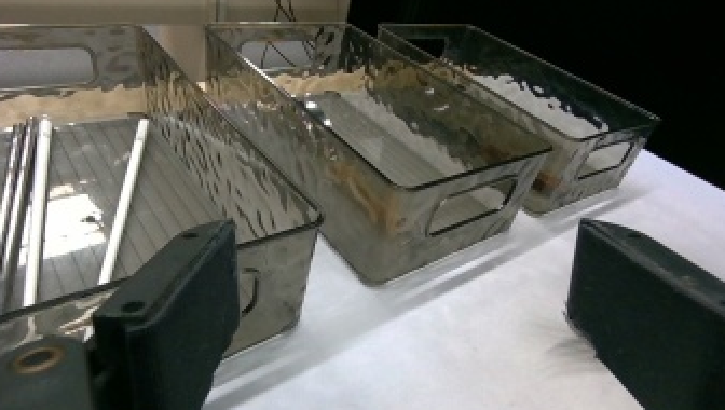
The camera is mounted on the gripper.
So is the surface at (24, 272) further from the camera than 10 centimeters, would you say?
Yes.
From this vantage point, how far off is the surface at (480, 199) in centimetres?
39.6 centimeters.
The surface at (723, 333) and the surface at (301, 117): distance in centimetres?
26.6 centimeters.
